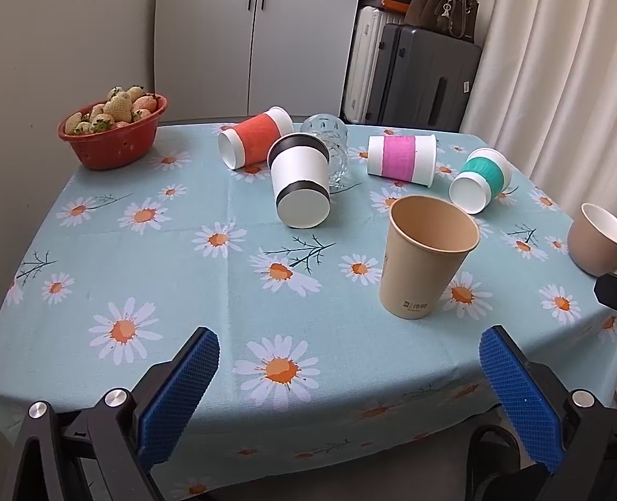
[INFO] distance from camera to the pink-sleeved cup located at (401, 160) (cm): 41.0
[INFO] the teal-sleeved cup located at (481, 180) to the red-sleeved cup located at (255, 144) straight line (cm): 29.7
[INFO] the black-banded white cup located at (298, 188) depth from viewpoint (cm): 31.2
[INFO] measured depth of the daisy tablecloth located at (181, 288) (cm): 27.4
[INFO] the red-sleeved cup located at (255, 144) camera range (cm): 41.1
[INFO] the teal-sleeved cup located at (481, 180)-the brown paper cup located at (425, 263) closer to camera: brown paper cup
